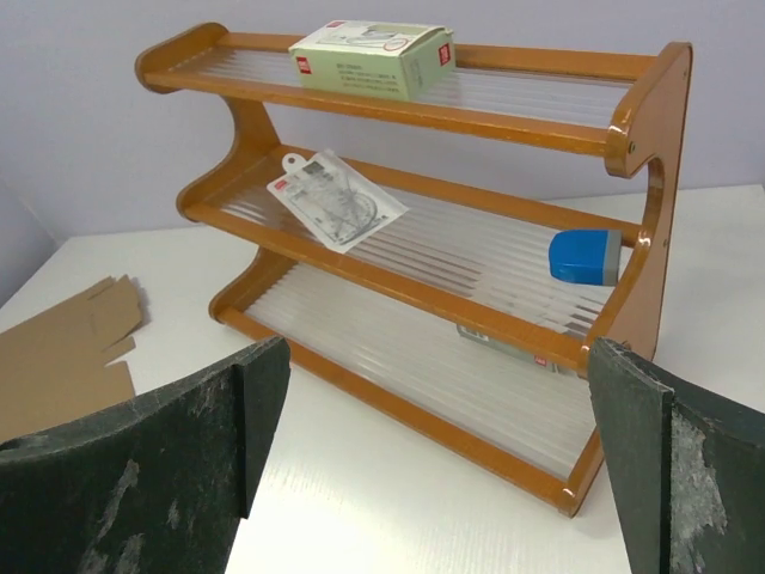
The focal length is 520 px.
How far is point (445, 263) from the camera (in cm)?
44.6
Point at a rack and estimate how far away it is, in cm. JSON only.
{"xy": [448, 268], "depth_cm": 44.4}
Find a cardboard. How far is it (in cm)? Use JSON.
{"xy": [34, 379], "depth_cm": 65.2}
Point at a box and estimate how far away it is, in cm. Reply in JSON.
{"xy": [360, 59], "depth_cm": 34.3}
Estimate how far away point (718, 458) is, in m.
0.075
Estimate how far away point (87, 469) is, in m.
0.069
